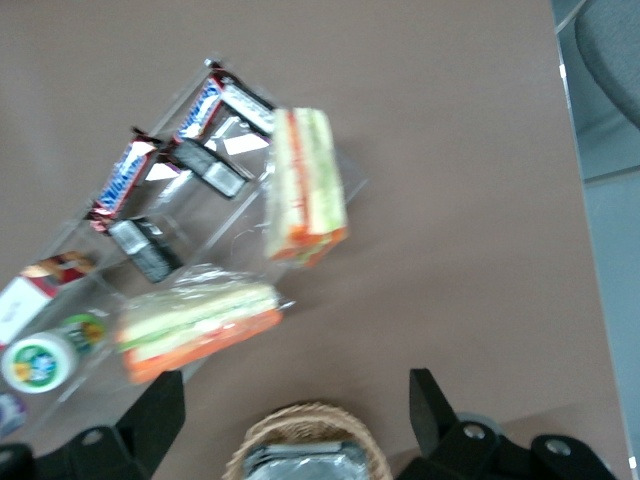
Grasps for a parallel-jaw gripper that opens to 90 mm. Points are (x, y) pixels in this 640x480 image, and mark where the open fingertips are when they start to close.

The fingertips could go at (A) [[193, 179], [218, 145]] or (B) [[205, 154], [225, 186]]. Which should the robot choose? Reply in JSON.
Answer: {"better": "A", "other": "too_narrow"}

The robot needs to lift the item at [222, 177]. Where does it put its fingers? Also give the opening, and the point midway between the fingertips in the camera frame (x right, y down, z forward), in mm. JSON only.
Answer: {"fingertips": [[202, 190], [229, 148]], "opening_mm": 54, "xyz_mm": [-117, -77, 415]}

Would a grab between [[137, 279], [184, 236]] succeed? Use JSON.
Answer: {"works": false, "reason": "blocked"}

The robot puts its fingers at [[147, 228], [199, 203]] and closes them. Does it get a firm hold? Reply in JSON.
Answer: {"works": false, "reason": "finger_hits_object"}

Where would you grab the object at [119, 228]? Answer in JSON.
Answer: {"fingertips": [[125, 261], [172, 227]]}

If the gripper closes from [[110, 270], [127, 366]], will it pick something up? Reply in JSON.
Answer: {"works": false, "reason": "slips"}

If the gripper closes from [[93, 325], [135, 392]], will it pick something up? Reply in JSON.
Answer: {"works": false, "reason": "misses"}

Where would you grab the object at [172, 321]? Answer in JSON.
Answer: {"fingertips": [[149, 290], [177, 381]]}

